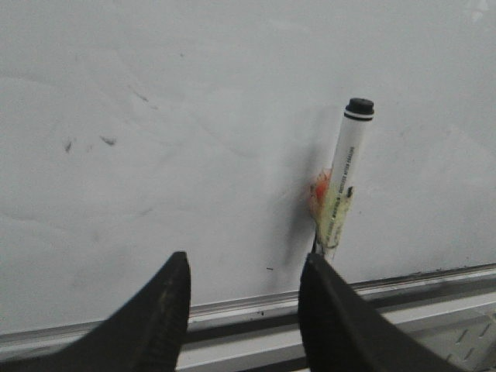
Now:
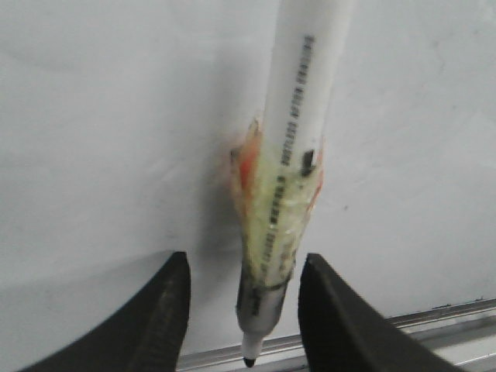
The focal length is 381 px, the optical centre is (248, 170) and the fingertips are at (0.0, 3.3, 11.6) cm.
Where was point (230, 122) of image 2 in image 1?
[310, 173]
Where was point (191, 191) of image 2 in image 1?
[290, 204]
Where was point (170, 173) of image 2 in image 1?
[282, 196]
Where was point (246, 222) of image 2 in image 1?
[319, 218]
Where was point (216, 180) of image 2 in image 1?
[301, 199]
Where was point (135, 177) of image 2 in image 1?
[269, 199]
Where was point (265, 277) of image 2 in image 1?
[328, 242]
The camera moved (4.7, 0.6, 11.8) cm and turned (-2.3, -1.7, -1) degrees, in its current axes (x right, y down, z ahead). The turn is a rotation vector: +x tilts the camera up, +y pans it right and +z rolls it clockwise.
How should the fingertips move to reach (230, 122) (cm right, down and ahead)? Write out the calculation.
Same point in image 1: (310, 173)
Lens distortion: small
Corrected for the turn = (310, 173) rotated by (2.3, 1.7, 1) degrees = (322, 159)
Disparity in x = 322 - 230 = 92 px
Pixels from centre = 322 - 248 = 74 px
Depth = (focal length × move right - pixels from centre × move ahead) / disparity = (381 × 4.7 - 74 × 11.8) / 92 = (1790.7 - 873.2) / 92 = 917.5 / 92 = 10.0 cm
Right of the camera = (x - centre x) × depth / focal length = (230 - 248) × 10.0 / 381 = -0.5 cm
Down from the camera = (y - centre y) × depth / focal length = (122 - 170) × 10.0 / 381 = -1.3 cm
Offset = (right, down, depth) - fingertips = (-0.5, -1.3, 10.0) - (0.0, 3.3, 11.6) = (-0.5, -4.6, -1.6) cm
Between the fingers? no
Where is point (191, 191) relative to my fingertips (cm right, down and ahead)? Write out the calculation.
Same point in image 1: (290, 204)
Lens distortion: small
Corrected for the turn = (290, 204) rotated by (2.3, 1.7, 1) degrees = (301, 190)
Disparity in x = 301 - 191 = 110 px
Pixels from centre = 301 - 248 = 53 px
Depth = (focal length × move right - pixels from centre × move ahead) / disparity = (381 × 4.7 - 53 × 11.8) / 110 = (1790.7 - 625.4) / 110 = 1165.3 / 110 = 10.6 cm
Right of the camera = (x - centre x) × depth / focal length = (191 - 248) × 10.6 / 381 = -1.6 cm
Down from the camera = (y - centre y) × depth / focal length = (191 - 170) × 10.6 / 381 = 0.6 cm
Offset = (right, down, depth) - fingertips = (-1.6, 0.6, 10.6) - (0.0, 3.3, 11.6) = (-1.6, -2.7, -1.0) cm
Between the fingers? no
